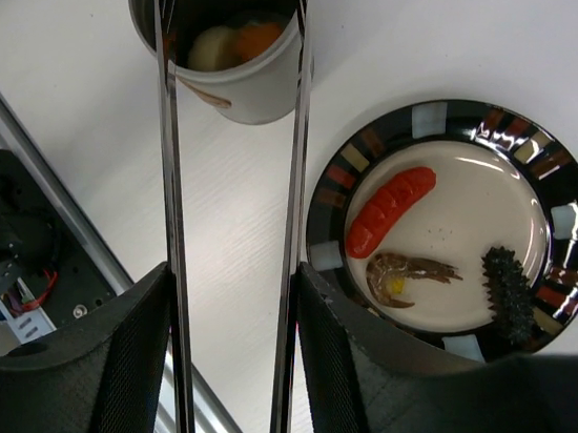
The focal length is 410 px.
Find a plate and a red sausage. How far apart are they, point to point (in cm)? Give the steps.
Plate: pixel (506, 191), depth ≈ 33.4 cm
Red sausage: pixel (395, 197), depth ≈ 33.0 cm
Difference in the image plane ≈ 9.3 cm
Depth difference = 33.4 - 33.0 = 0.4 cm
Straight-line distance = √(difference in the image plane² + depth difference²) = √(9.3² + 0.4²) = 9.3 cm
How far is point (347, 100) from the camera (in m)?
0.366
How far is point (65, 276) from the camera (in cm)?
40.9
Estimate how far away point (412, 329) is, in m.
0.347
